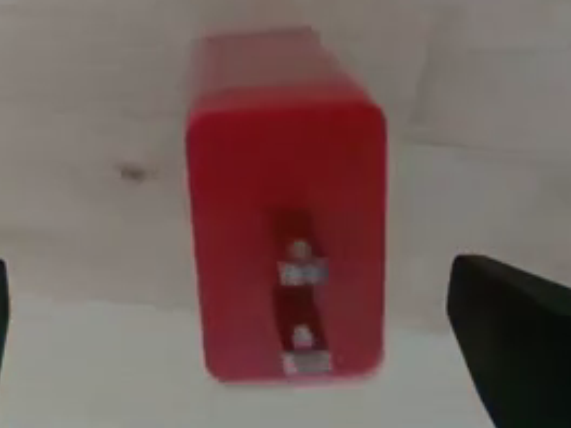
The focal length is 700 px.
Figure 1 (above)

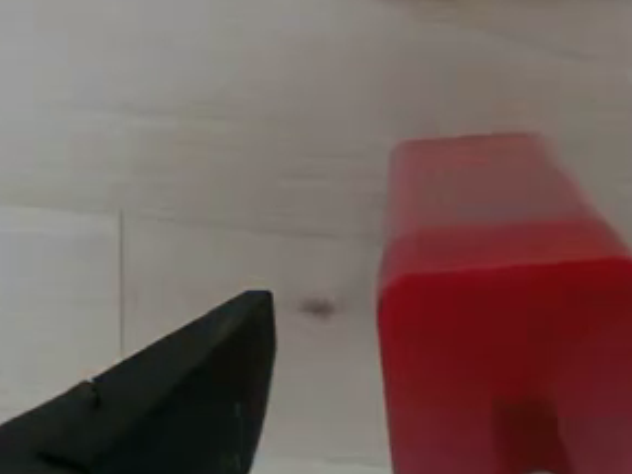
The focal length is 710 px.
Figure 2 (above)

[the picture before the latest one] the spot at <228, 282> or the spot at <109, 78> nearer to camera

the spot at <228, 282>

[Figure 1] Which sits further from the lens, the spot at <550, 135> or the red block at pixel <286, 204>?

the spot at <550, 135>

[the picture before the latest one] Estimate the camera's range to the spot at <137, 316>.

0.174 meters

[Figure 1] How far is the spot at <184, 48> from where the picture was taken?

0.146 meters

